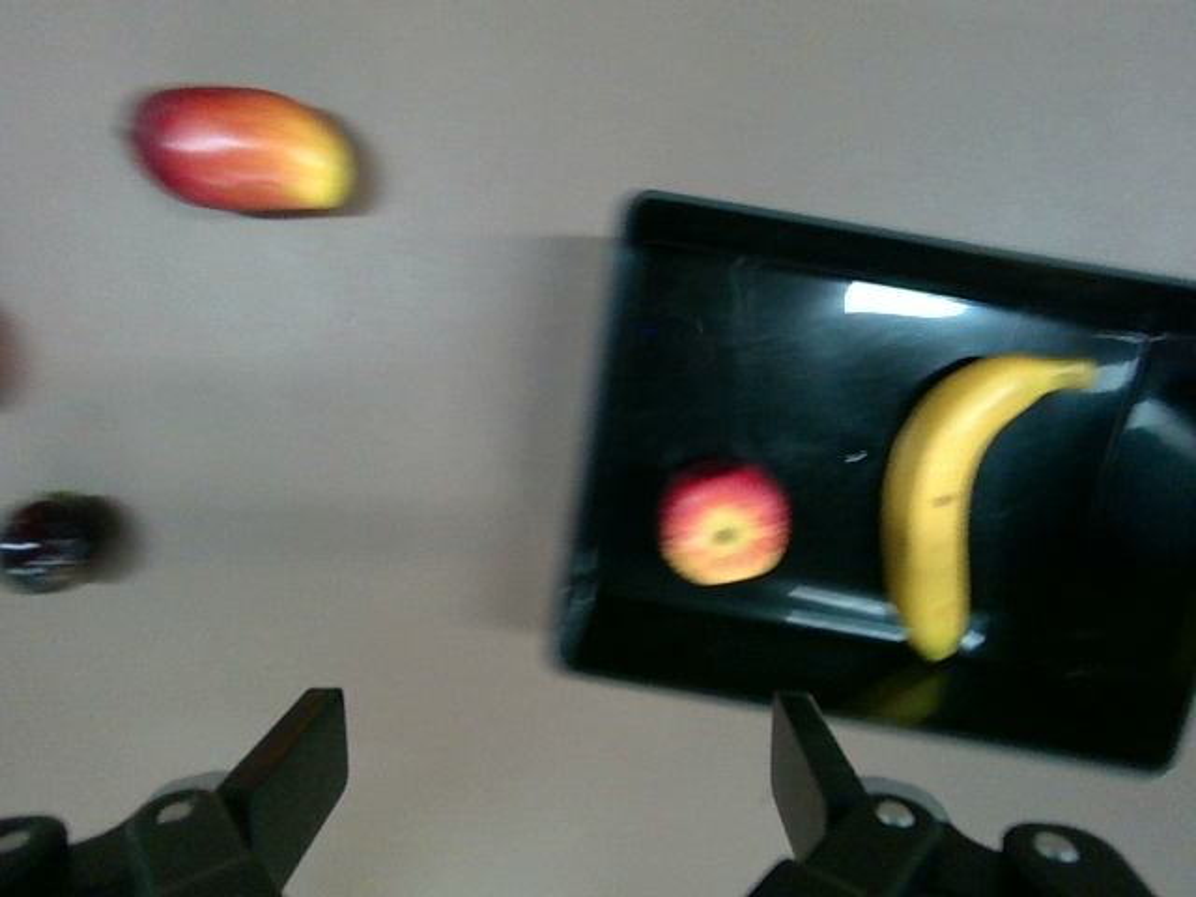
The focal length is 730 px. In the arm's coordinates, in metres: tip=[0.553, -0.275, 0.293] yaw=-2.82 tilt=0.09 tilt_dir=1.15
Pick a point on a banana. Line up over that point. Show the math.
Banana: pixel (940, 447)
Going straight down, the gripper lands at: (615, 483)
Offset right in the picture ≈ 0.184 m
Offset up in the picture ≈ 0.026 m
Picture right, in the arm's axes = (cos(yaw), sin(yaw)) = (cos(-2.82), sin(-2.82)) = (-0.949, -0.316)
Picture up, in the arm's axes = (-sin(yaw), cos(yaw)) = (0.316, -0.949)
Move = offset right × picture right + offset up × picture up = 0.184 × (-0.949, -0.316) + 0.026 × (0.316, -0.949) = (-0.166, -0.083) m
Goal = tip + move = (0.553, -0.275) + (-0.166, -0.083) = (0.387, -0.358) m
Length of the move = √((-0.166)² + (-0.083)²) = 0.186 m
Lined up before moving (within 0.02 m)? 0.186 ≥ 0.02, so no
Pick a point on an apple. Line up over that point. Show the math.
Apple: pixel (724, 509)
Going straight down, the gripper lands at: (615, 483)
Offset right in the picture ≈ 0.060 m
Offset up in the picture ≈ -0.002 m
Picture right, in the arm's axes = (cos(yaw), sin(yaw)) = (cos(-2.82), sin(-2.82)) = (-0.949, -0.316)
Picture up, in the arm's axes = (-sin(yaw), cos(yaw)) = (0.316, -0.949)
Move = offset right × picture right + offset up × picture up = 0.060 × (-0.949, -0.316) + (-0.002) × (0.316, -0.949) = (-0.058, -0.017) m
Goal = tip + move = (0.553, -0.275) + (-0.058, -0.017) = (0.495, -0.292) m
Length of the move = √((-0.058)² + (-0.017)²) = 0.060 m
Lined up before moving (within 0.02 m)? 0.060 ≥ 0.02, so no
